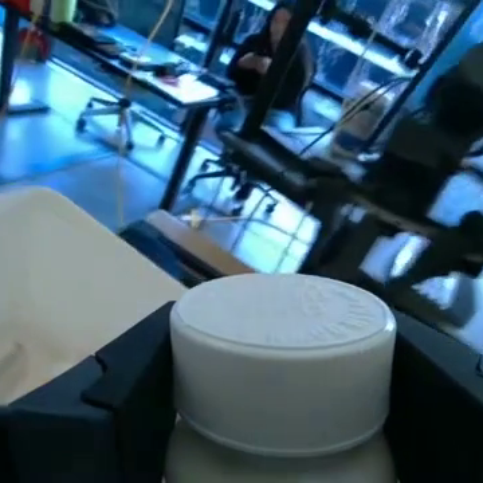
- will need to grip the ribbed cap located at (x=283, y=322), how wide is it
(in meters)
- 0.040 m.
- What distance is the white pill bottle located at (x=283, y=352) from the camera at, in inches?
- 2.9 in.
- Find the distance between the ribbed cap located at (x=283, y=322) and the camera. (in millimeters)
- 82 mm.
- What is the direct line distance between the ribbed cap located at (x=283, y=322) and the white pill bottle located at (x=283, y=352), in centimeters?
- 1.0 cm.
